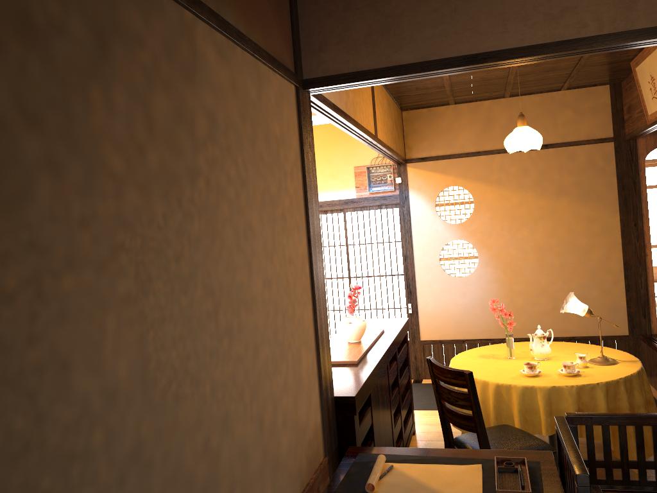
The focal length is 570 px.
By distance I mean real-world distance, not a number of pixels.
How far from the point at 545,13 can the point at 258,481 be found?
213 cm

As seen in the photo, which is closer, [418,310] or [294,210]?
[294,210]

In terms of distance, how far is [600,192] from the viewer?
591 centimetres

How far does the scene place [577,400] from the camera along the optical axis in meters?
3.52

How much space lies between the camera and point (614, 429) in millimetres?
3569

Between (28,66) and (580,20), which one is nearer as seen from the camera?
(28,66)

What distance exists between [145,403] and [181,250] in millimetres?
397

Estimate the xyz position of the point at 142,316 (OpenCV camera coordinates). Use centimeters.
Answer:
(-43, 20, 130)

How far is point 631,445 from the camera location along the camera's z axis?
3.54 m

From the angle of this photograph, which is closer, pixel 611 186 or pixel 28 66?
pixel 28 66

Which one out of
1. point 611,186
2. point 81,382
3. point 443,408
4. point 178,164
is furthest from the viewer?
point 611,186

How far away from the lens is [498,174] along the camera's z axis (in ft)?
20.2

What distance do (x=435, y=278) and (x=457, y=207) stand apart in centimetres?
1094

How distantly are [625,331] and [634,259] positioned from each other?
2.48ft

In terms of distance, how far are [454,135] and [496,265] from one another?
58.8 inches

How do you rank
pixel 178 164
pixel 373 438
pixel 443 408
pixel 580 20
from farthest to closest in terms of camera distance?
pixel 443 408 → pixel 373 438 → pixel 580 20 → pixel 178 164

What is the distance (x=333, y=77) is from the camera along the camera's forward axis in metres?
2.62

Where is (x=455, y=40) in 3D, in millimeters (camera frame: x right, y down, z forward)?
(553, -826, 2482)

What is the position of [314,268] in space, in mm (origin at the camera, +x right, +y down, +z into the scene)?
(-63, 177, 2608)

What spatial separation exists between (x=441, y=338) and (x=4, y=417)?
5.81 m

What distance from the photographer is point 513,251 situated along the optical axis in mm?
6148

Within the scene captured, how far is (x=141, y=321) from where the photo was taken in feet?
4.25

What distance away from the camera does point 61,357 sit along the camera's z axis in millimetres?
1044
